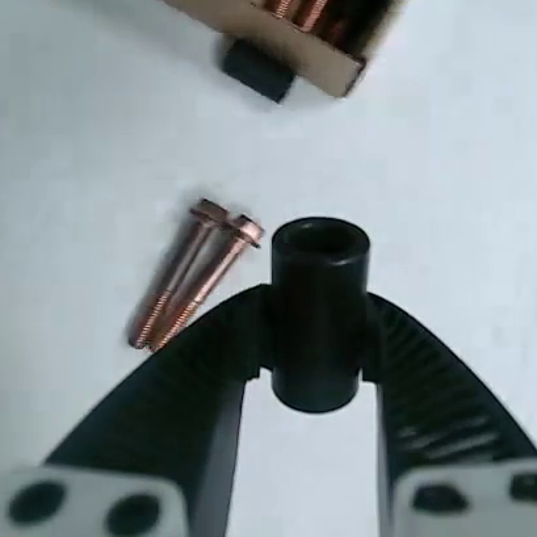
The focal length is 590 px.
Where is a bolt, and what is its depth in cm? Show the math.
Pixel: (209, 215)
Endpoints: (134, 330), (216, 203)
Span in the image = √((216 − 134)² + (330 − 203)²) = 151 px
True span ≈ 6.7 cm
Depth = focal length × true span ÷ span in the image = 590 × 6.7 ÷ 151 = 26.2 cm
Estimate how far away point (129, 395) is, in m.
0.10
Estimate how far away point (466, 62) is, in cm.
29.9
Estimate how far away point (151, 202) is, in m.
0.27
